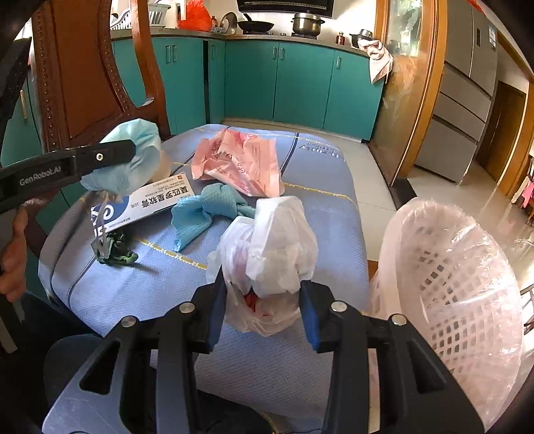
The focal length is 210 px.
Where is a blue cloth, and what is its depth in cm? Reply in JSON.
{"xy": [206, 207], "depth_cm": 20.6}
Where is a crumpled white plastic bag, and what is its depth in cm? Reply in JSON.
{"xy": [270, 254], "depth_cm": 9.8}
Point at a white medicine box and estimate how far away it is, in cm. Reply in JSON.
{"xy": [150, 204], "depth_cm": 20.9}
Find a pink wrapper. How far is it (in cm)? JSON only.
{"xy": [240, 160], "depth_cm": 24.3}
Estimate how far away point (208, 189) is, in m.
0.204
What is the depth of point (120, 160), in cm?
12.2
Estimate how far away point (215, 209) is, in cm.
20.8
